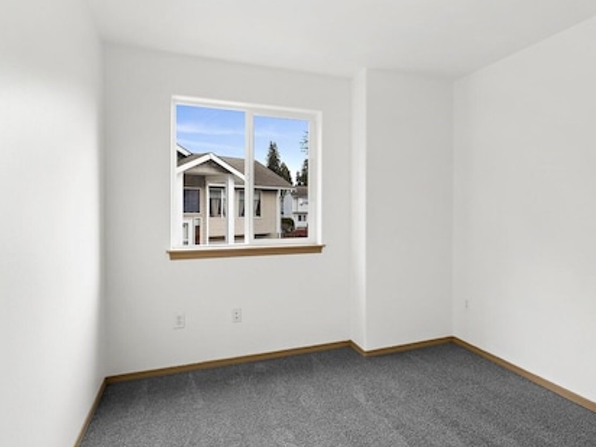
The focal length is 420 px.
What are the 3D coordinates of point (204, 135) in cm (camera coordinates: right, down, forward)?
(-74, -74, 359)

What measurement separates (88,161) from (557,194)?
120 inches

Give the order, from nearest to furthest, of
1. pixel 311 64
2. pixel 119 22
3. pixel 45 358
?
1. pixel 45 358
2. pixel 119 22
3. pixel 311 64

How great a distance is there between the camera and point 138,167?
3.34 meters

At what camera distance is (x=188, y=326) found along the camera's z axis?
3465mm

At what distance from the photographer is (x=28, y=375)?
1705 millimetres

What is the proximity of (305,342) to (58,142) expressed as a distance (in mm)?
2471

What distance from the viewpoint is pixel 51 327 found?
199 cm

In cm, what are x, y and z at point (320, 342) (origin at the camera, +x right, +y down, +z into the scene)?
(22, 105, 377)

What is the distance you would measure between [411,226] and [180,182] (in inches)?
78.2

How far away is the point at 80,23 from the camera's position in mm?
2492

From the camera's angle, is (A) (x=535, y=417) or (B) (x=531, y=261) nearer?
(A) (x=535, y=417)

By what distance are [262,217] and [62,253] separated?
1797 millimetres

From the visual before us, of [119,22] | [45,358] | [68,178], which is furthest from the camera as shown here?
[119,22]

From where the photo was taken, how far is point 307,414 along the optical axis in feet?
8.64

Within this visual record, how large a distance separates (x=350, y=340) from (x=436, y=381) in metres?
1.00

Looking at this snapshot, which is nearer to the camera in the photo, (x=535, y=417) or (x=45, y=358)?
(x=45, y=358)

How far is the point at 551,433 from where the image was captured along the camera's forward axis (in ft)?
7.28

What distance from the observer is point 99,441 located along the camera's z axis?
2491 mm

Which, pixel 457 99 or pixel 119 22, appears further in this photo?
pixel 457 99

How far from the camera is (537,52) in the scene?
110 inches

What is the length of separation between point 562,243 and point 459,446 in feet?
4.90

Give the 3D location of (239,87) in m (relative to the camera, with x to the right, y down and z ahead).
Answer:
(-0.46, -1.12, 3.52)
